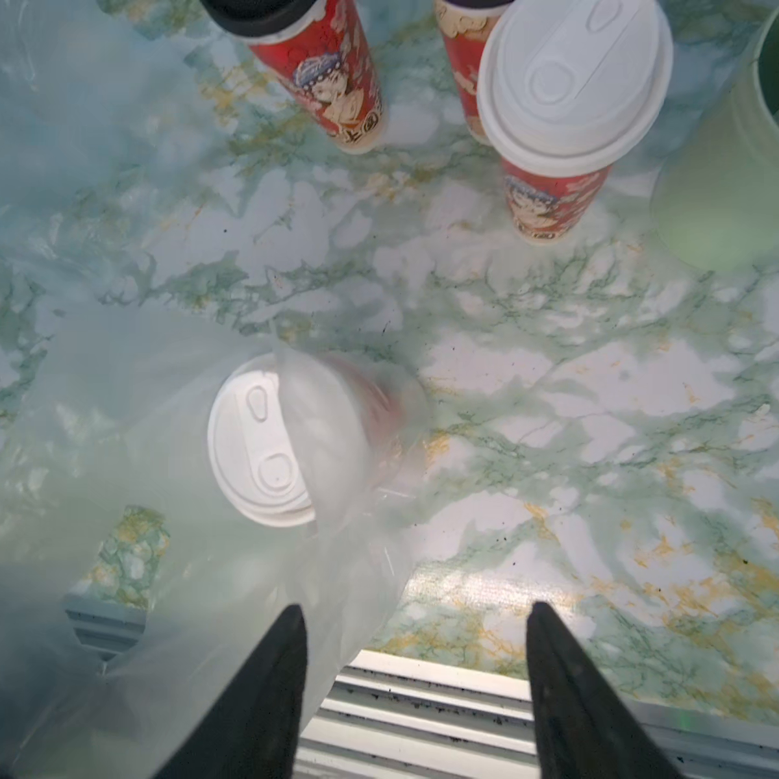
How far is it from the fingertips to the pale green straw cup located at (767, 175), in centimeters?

27.0 cm.

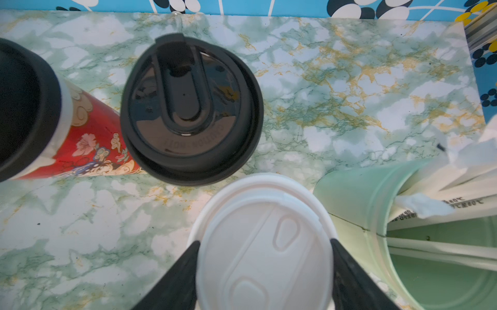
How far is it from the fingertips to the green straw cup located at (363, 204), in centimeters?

10.8 cm.

